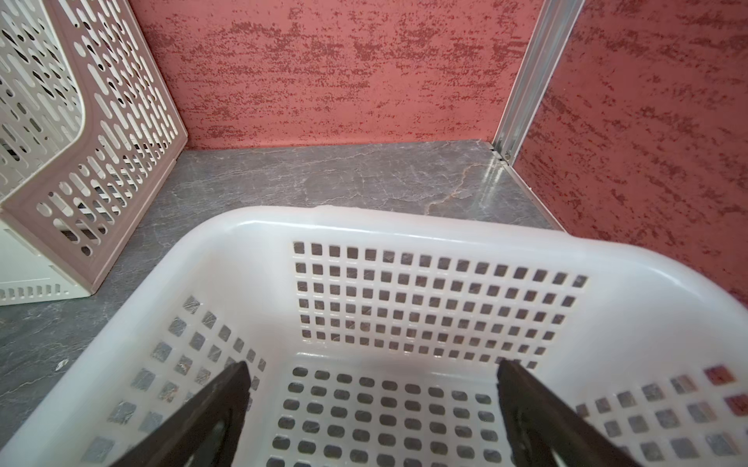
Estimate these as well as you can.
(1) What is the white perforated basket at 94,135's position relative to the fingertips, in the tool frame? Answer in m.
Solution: left: 0.252 metres; up: 0.052 metres; forward: 0.184 metres
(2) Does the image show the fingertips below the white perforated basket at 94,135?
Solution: yes
